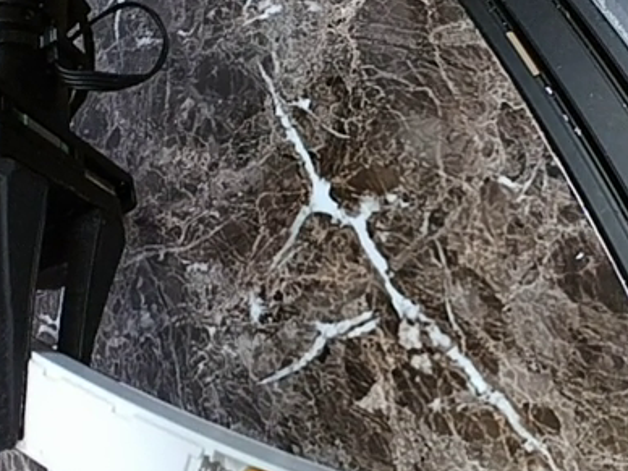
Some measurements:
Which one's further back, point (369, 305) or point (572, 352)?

point (369, 305)

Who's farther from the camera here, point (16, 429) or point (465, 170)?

point (465, 170)

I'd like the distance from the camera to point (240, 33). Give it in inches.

13.4 inches

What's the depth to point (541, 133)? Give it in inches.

9.5 inches

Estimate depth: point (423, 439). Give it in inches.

9.2 inches

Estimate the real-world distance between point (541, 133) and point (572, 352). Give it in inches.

4.0 inches

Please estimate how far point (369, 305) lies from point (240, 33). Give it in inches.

7.7 inches

